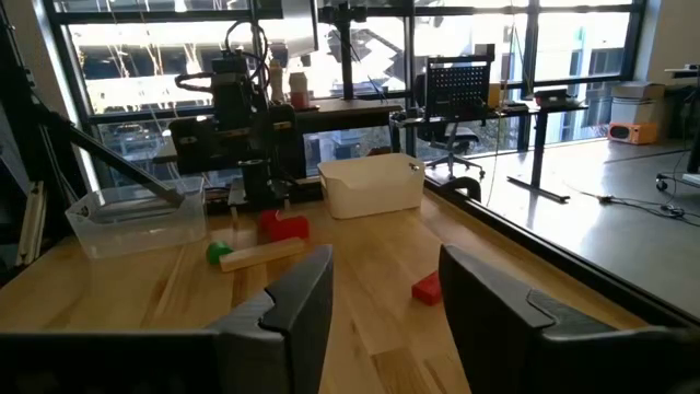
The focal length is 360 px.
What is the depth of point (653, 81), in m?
4.720
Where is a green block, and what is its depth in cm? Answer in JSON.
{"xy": [220, 250], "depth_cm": 53.1}
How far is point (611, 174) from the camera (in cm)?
360.5
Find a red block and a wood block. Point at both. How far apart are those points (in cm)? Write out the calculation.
Red block: pixel (427, 290), depth ≈ 40.8 cm
Wood block: pixel (256, 255), depth ≈ 51.9 cm
Offset in the image plane ≈ 22.9 cm
Depth offset = 51.9 - 40.8 = 11.1 cm
Distance = √(offset in the image plane² + depth offset²) = √(22.9² + 11.1²) = 25.4 cm
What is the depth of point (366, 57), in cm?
358.4
